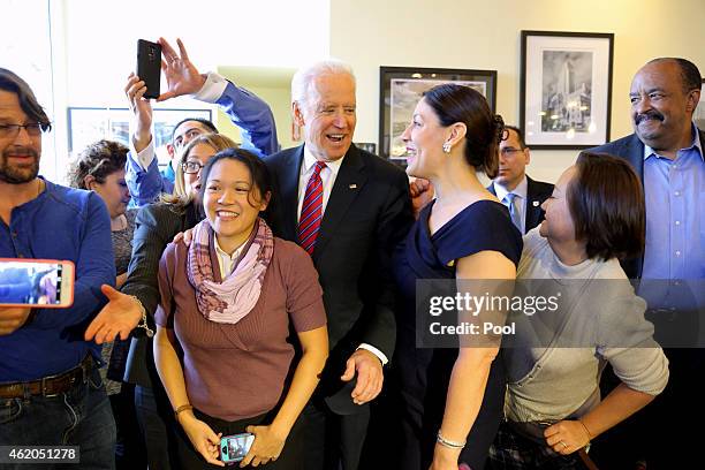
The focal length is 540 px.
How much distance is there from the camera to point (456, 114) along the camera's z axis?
1.49m

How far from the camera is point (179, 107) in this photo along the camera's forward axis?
4.73 metres

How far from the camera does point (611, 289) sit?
1453 mm

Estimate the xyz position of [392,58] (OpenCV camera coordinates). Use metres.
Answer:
(0.30, -1.35, 4.16)

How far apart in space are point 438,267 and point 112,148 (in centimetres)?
187

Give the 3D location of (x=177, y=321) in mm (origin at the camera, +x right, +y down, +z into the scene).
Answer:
(-484, 241, 1508)

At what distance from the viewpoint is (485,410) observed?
4.88ft

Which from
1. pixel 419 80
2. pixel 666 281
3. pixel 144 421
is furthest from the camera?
pixel 419 80

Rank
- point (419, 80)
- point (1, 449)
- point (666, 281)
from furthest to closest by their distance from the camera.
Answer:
point (419, 80), point (666, 281), point (1, 449)

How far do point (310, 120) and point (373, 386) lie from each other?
2.87ft

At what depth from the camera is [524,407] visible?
157 centimetres

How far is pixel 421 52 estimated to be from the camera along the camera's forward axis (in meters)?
4.20

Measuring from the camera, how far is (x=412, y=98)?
4176 mm

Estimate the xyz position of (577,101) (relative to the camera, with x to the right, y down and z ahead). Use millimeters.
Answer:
(1796, -1061, 4336)

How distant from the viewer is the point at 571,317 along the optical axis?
1.47 metres

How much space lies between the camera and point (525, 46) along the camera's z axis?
4238 mm

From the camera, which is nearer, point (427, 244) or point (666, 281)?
point (427, 244)

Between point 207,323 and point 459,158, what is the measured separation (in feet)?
2.70

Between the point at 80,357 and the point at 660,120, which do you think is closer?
the point at 80,357

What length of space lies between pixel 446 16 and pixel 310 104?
9.35 ft

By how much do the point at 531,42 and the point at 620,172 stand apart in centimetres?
320

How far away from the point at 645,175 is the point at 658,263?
0.36 meters

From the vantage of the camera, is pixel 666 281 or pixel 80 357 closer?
pixel 80 357
